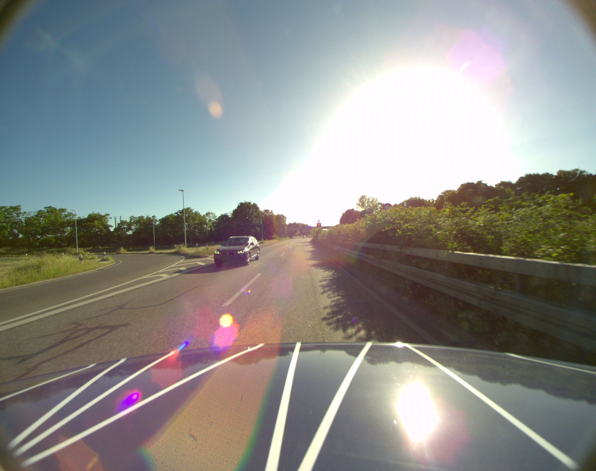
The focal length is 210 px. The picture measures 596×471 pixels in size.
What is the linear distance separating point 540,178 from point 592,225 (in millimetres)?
104639

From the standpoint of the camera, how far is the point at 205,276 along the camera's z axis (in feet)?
30.2

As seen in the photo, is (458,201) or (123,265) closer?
(123,265)

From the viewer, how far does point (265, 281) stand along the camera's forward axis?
7.95 meters

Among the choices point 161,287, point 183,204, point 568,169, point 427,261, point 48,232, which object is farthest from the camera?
point 568,169

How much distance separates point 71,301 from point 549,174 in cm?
11198

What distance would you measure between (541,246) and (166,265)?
53.4 ft

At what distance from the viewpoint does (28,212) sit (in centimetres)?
5265

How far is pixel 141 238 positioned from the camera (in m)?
69.1

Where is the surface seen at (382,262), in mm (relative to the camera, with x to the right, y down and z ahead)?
(2240, 660, 5651)

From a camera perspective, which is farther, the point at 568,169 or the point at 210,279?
the point at 568,169

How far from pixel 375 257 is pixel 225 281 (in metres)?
5.59

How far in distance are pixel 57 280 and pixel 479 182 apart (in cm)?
7669

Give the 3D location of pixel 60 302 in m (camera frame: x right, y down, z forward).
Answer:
(-6.88, 1.88, 6.04)

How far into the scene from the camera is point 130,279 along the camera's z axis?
9442 millimetres

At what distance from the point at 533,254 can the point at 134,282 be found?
38.9ft

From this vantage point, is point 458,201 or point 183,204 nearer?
point 183,204

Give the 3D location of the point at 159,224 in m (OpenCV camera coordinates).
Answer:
(-46.84, -4.46, 70.39)

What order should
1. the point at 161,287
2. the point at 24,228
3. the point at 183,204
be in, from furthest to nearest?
the point at 24,228 → the point at 183,204 → the point at 161,287

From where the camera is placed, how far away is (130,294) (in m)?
6.46

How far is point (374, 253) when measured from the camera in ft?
24.0

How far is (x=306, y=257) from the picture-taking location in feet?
50.5

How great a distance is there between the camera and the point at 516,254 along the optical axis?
3.43m
